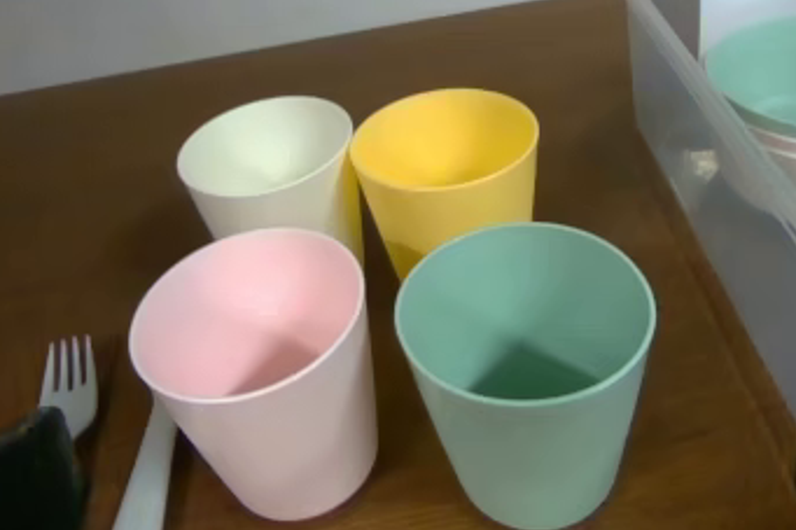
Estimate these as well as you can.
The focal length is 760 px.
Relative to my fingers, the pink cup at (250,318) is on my left.
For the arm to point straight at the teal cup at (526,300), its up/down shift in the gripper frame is 85 mm down.
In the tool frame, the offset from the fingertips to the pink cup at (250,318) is 73 mm left, 100 mm down and 160 mm forward.
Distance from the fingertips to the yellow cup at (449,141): 255 mm.
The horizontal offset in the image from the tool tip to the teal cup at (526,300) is 28 mm right.
